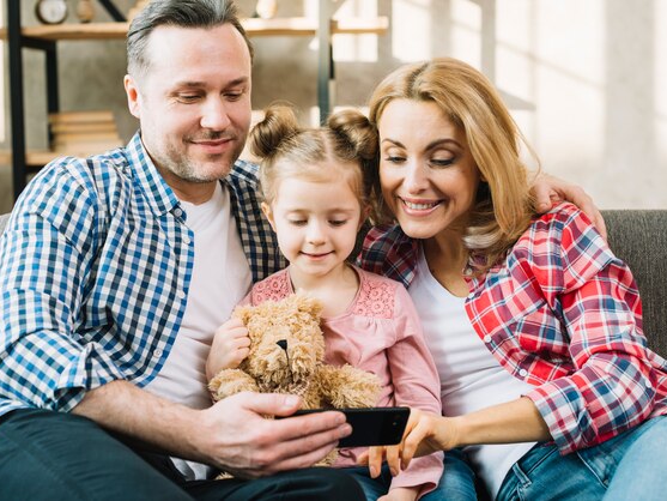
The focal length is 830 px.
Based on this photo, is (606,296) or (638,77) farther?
(638,77)

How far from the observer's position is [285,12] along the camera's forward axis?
3.42m

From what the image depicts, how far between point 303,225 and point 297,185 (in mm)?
74

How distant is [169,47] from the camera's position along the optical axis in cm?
162

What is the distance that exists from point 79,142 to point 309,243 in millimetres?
2013

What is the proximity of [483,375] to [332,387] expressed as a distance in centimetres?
37

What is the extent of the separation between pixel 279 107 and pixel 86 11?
1.93 meters

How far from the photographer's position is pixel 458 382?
5.23ft

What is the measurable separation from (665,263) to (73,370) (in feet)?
4.03

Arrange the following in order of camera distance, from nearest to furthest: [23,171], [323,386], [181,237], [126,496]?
[126,496] < [323,386] < [181,237] < [23,171]

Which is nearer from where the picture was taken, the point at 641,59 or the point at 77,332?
the point at 77,332

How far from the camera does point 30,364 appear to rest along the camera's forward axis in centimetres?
130

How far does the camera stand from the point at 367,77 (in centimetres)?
344

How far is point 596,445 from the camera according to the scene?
1409 mm

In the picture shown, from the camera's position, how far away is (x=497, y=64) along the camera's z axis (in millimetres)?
3420

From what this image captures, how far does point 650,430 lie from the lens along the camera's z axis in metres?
1.33

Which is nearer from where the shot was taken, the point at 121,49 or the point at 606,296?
the point at 606,296

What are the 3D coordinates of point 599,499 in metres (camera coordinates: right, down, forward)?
(0.44, 0.41, 1.37)

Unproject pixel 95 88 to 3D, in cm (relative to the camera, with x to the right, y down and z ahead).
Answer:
(-101, -69, 351)

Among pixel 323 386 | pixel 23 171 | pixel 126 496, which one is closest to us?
pixel 126 496

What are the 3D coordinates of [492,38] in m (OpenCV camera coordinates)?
(0.66, -0.87, 3.41)

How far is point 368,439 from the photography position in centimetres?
121

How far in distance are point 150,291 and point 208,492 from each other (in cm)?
42
